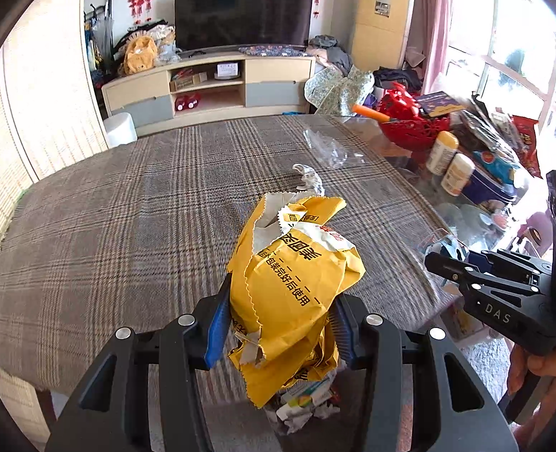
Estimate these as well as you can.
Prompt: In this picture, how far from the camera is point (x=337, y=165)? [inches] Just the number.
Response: 14.5

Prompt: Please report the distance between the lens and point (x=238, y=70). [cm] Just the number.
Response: 117.1

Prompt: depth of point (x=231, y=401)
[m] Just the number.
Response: 0.149

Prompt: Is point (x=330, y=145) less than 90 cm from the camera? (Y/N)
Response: Y

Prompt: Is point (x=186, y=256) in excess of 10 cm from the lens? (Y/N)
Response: Y

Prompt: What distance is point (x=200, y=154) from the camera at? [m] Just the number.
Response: 0.382

